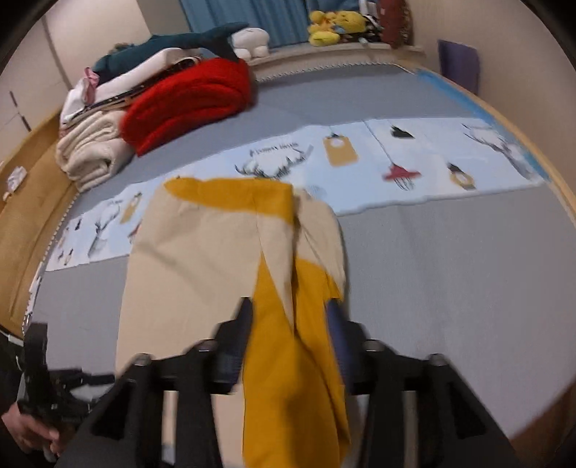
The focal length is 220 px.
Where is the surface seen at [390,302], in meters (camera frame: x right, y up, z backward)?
(0.124, -0.081, -0.242)

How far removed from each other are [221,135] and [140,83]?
22.22 inches

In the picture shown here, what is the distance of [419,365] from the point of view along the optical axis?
62 mm

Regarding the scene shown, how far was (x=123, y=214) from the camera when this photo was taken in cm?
55.0

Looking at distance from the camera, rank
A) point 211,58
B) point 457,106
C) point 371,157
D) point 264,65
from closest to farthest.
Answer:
point 371,157 < point 457,106 < point 211,58 < point 264,65

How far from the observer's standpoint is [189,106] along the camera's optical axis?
71.8 centimetres

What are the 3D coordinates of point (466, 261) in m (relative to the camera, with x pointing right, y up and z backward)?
(0.250, -0.035, -0.240)

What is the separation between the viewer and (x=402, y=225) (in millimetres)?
304

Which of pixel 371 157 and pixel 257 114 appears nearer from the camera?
pixel 371 157

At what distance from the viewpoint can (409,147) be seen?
0.416 metres

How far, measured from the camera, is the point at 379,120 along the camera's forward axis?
1.674 feet

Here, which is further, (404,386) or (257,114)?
(257,114)

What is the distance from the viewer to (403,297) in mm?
241

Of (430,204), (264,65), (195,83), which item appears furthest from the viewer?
(264,65)

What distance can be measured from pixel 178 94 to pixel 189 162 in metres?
0.343

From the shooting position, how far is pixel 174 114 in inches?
29.00

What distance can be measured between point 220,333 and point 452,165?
1.612 ft

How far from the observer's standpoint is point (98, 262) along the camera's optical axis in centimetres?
45.1

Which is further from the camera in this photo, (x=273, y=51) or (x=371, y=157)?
(x=273, y=51)

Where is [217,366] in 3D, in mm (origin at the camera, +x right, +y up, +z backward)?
(-27, -50, -71)

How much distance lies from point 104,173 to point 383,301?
1.290 metres

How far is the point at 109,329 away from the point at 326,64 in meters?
1.450

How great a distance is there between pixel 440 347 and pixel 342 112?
2.041 ft
